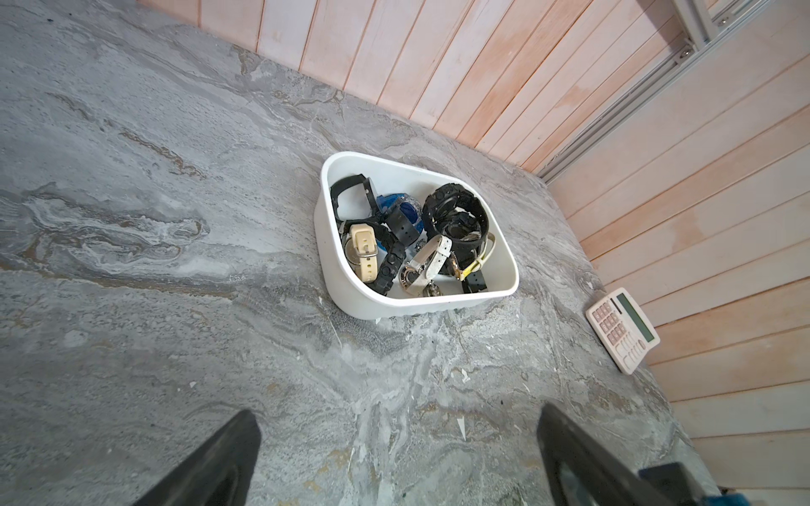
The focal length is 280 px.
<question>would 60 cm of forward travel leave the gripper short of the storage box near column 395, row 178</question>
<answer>no</answer>
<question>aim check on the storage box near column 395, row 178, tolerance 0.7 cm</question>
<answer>no</answer>
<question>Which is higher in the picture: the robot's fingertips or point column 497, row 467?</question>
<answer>the robot's fingertips</answer>
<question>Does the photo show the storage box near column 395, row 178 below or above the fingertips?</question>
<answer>above</answer>
